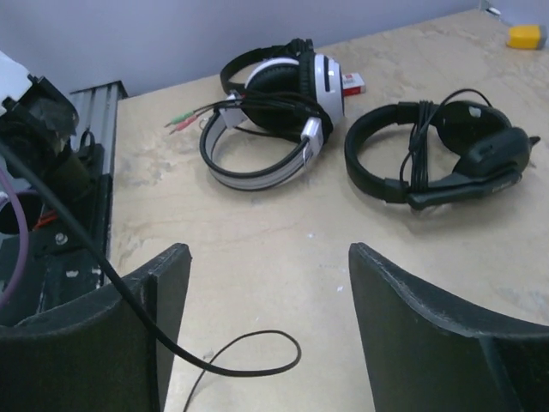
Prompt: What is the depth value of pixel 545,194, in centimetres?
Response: 40.2 centimetres

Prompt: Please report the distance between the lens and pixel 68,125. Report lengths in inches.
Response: 16.6 inches

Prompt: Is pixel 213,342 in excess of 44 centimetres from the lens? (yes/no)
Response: No

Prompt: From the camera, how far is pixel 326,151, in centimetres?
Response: 49.8 centimetres

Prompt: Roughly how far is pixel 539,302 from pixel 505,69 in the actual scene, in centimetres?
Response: 40.1 centimetres

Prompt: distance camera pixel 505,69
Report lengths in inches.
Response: 22.4 inches

